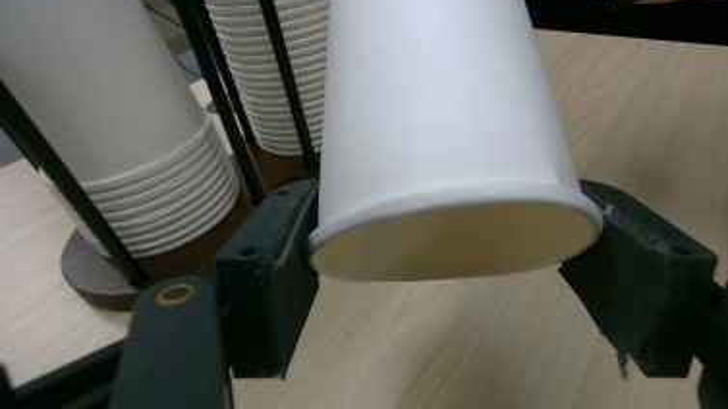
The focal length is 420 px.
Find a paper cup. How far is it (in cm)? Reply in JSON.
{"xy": [452, 201], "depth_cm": 6.0}
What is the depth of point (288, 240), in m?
0.07
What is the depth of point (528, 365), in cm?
14.9
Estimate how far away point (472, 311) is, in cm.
16.9
